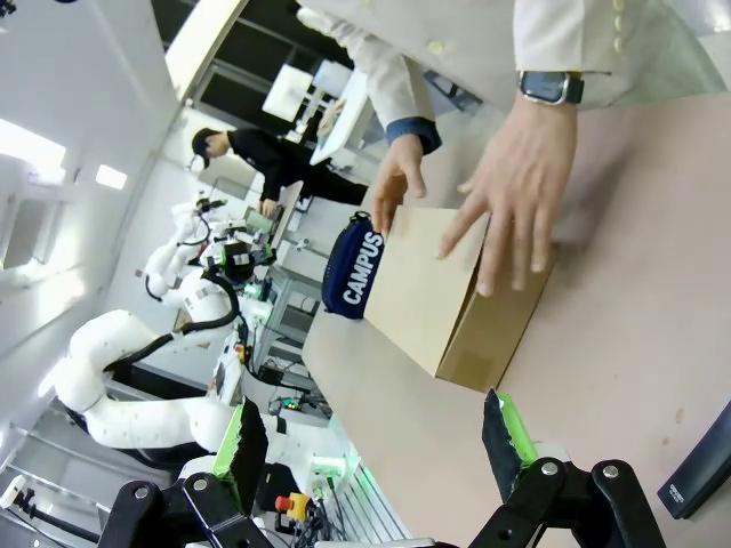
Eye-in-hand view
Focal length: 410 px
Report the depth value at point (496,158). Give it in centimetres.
It's roughly 35.9 centimetres from the lens.
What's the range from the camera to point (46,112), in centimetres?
Estimated at 190.3 centimetres.
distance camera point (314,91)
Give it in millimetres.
Roughly 4624 millimetres.
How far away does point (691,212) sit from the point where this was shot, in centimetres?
29.3 centimetres from the camera.
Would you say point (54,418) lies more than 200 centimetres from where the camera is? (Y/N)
Y
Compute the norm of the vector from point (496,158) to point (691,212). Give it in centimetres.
Around 19.5 centimetres.
